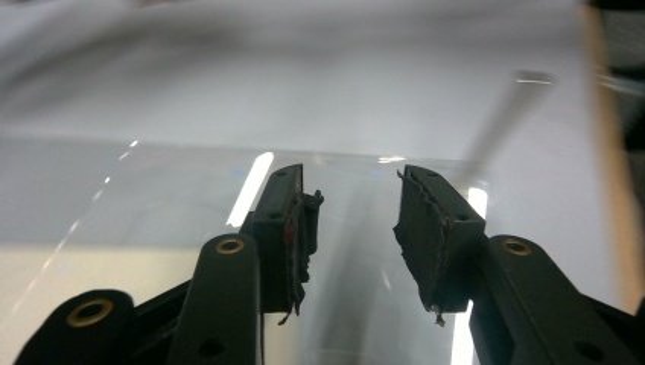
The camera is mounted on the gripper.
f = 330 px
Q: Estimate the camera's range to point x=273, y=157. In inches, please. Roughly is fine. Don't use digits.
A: seven inches
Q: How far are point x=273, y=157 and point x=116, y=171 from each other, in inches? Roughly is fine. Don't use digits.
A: three inches
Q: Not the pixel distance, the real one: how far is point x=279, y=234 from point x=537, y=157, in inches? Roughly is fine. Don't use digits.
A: six inches
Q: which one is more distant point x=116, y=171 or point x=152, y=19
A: point x=152, y=19
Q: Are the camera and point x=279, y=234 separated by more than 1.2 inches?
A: yes
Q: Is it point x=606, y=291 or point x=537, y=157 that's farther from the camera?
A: point x=537, y=157
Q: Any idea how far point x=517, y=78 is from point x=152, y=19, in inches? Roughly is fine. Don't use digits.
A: ten inches
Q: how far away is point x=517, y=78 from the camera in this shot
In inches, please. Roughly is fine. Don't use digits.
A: eight inches
